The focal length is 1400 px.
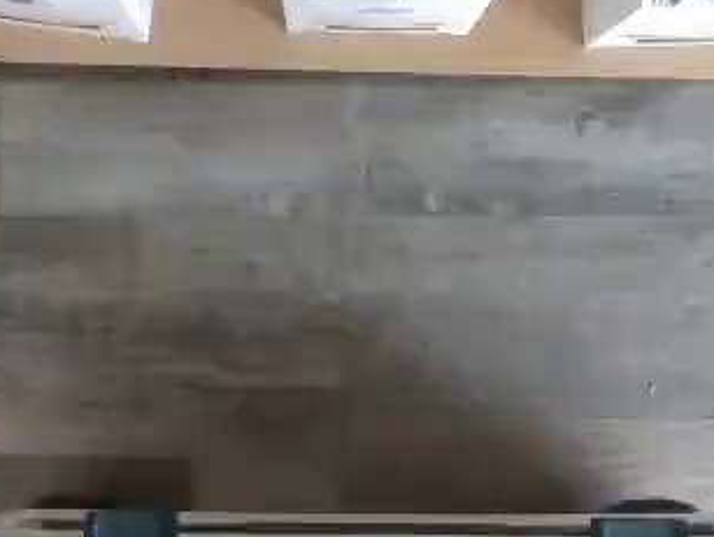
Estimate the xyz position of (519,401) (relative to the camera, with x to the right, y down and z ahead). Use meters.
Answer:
(0.116, 0.094, 1.008)

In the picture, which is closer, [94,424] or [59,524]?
[59,524]

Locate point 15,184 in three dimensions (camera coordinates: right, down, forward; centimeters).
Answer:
(-24.7, -6.0, 100.0)

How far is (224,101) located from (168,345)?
7.11 inches

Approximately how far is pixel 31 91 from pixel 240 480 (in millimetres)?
318

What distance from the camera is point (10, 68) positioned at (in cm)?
100.1

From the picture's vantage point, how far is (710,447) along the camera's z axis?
1011mm

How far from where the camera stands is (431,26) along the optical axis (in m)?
0.901

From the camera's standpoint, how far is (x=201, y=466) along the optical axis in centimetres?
100.4

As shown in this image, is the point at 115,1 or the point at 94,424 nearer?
the point at 115,1

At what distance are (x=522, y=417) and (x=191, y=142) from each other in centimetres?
30.8

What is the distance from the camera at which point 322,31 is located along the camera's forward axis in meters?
0.938

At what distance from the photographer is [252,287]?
3.293ft

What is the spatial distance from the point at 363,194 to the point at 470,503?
9.21 inches

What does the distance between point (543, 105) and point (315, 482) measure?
31.5 centimetres

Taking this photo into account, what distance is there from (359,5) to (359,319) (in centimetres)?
26.9

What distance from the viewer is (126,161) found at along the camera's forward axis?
1002 mm

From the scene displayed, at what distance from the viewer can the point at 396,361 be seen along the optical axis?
3.301 feet

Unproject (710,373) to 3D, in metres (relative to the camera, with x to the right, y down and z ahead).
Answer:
(0.250, 0.074, 1.010)

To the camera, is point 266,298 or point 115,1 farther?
point 266,298

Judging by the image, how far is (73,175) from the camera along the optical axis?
1001mm
